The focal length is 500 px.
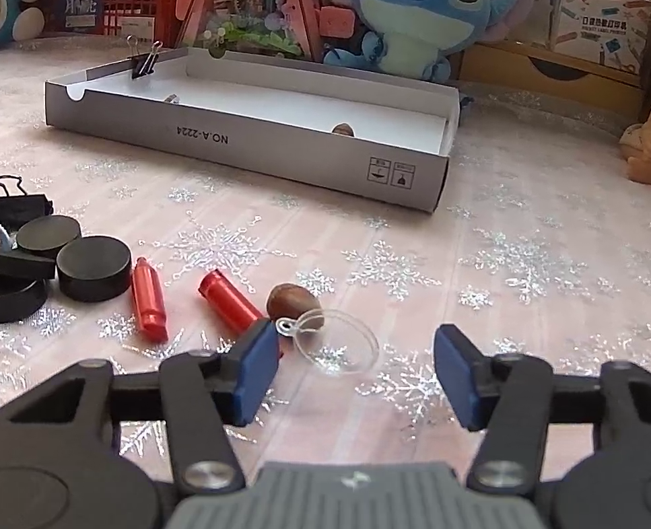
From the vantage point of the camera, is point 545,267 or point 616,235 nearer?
point 545,267

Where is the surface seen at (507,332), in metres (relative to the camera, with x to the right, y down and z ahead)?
(0.078, 0.030, 0.206)

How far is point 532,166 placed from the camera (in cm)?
39.6

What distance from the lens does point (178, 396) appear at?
8.0cm

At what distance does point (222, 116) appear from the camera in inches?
11.64

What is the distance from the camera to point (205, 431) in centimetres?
7.0

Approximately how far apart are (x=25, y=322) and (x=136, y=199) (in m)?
0.112

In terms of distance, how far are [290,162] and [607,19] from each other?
0.464 meters

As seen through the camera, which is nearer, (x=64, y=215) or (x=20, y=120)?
(x=64, y=215)

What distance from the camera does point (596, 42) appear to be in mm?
500

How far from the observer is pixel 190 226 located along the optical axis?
0.248m

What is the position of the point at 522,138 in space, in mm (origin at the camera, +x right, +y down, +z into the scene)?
(194, -122, 459)

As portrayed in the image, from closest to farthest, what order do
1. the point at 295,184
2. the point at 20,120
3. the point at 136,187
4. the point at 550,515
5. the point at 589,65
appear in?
the point at 550,515, the point at 136,187, the point at 295,184, the point at 20,120, the point at 589,65

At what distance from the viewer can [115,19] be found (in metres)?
0.635

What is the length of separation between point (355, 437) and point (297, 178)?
186mm

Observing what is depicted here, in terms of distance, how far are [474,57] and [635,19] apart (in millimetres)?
216

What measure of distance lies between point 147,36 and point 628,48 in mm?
649

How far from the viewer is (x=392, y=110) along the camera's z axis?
471 millimetres

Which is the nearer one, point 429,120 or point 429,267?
point 429,267

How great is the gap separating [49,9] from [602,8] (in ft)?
2.684

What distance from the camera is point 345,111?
45.3 centimetres

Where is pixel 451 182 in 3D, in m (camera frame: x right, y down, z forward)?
(0.088, -0.056, 0.339)

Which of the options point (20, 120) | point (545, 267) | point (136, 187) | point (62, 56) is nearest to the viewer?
point (545, 267)
